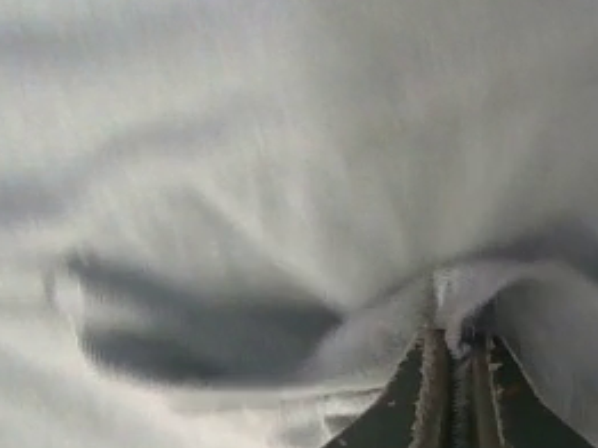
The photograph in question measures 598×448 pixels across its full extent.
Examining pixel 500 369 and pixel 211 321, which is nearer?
pixel 500 369

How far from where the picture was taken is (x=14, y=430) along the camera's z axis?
0.730ft

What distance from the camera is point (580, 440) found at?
0.093m

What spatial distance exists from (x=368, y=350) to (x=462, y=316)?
2.2 cm

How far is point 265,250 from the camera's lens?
0.167 m

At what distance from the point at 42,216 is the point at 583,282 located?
0.106m

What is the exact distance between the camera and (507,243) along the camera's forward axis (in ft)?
0.481

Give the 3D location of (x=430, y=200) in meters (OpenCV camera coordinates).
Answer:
(0.022, -0.004, 0.149)

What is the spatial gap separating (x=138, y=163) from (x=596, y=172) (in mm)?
82

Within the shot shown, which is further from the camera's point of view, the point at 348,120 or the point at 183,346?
the point at 183,346

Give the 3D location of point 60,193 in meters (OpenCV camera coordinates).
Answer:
(-0.044, -0.006, 0.181)

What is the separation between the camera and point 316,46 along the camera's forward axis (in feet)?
0.472

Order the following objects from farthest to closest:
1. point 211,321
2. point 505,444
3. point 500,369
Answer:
point 211,321, point 500,369, point 505,444

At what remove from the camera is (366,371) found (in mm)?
167

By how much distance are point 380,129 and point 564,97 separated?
0.031 meters

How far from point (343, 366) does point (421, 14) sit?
0.225ft

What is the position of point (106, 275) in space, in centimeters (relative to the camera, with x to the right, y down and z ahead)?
(-3.7, 1.0, 18.7)

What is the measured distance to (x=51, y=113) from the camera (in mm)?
172

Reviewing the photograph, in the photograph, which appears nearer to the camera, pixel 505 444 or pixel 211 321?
pixel 505 444

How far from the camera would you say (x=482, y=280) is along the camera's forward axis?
0.148 metres

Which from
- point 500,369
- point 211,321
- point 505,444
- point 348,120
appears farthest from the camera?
point 211,321

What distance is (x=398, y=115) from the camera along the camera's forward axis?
144 millimetres

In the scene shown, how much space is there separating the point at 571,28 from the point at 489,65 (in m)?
0.014
